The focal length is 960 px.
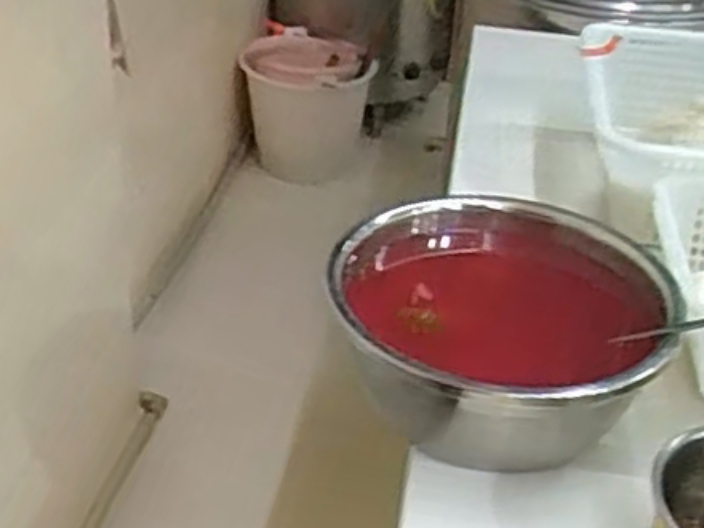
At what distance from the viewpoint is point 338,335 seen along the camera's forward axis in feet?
6.137

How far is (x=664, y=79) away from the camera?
4.623 feet

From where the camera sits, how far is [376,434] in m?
1.676

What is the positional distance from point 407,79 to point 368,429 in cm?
149.6

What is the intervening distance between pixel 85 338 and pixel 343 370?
466mm

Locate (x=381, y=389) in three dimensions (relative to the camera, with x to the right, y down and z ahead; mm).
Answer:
(52, 221, 1693)

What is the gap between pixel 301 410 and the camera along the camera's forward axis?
1.848 metres

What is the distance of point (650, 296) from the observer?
78.5cm

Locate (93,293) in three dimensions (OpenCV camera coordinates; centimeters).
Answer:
(-44.3, 5.1, 167.7)

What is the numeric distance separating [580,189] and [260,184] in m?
1.540

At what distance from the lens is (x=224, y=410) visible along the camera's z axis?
6.144ft

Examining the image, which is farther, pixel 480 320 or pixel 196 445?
pixel 196 445

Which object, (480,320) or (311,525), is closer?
(480,320)

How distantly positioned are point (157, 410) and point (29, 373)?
35.1 centimetres

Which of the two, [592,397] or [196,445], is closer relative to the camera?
[592,397]

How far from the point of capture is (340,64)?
254.4 centimetres

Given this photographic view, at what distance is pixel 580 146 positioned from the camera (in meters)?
1.341

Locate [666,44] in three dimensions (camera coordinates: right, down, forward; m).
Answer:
(0.455, -0.319, 1.376)

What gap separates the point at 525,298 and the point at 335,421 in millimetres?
950

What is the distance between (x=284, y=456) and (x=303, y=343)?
241 millimetres

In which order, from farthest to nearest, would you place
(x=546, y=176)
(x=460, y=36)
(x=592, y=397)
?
(x=460, y=36) → (x=546, y=176) → (x=592, y=397)

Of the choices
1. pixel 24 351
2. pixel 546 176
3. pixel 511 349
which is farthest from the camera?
pixel 24 351

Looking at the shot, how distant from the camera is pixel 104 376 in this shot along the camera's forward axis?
5.923 ft
